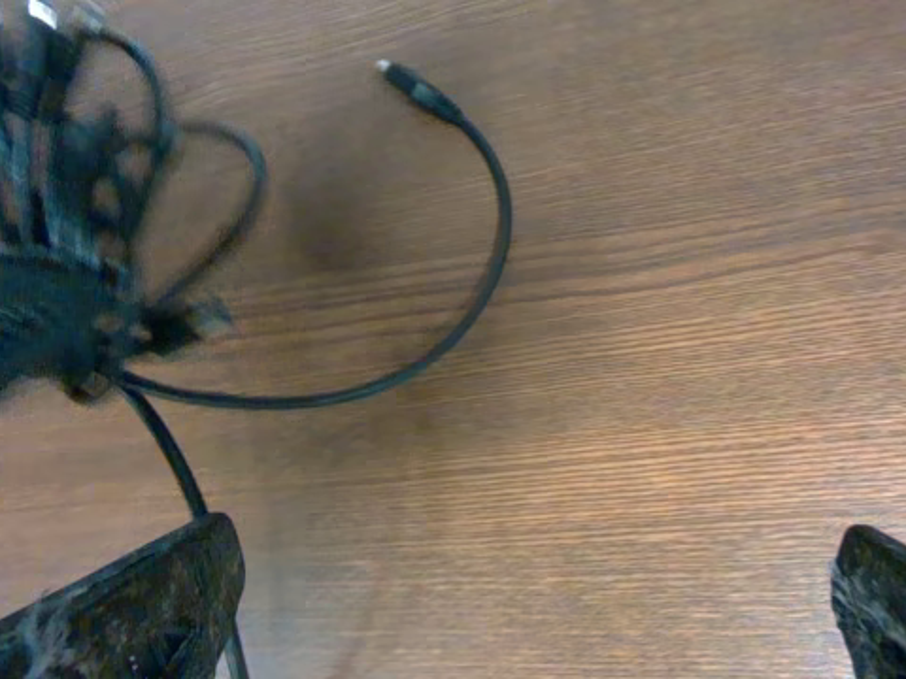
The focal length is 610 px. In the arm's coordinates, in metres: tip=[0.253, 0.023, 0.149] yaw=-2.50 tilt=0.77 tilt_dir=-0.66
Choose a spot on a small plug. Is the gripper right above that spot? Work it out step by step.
Small plug: at (402, 76)
Spot straight below the gripper: (643, 543)
Error right in the image ≈ -0.121 m
Error up in the image ≈ 0.243 m
Image right, in the arm's axes = (cos(yaw), sin(yaw)) = (cos(-2.50), sin(-2.50)) = (-0.801, -0.598)
Image up, in the arm's axes = (-sin(yaw), cos(yaw)) = (0.598, -0.801)
Move = error right × image right + error up × image up = -0.121 × (-0.801, -0.598) + 0.243 × (0.598, -0.801) = (0.242, -0.122) m
Target = tip + move = (0.253, 0.023) + (0.242, -0.122) = (0.495, -0.099) m
Distance to move = √(0.242² + (-0.122)²) = 0.271 m
Lined up (within 0.02 m)? 0.271 ≥ 0.02, so no
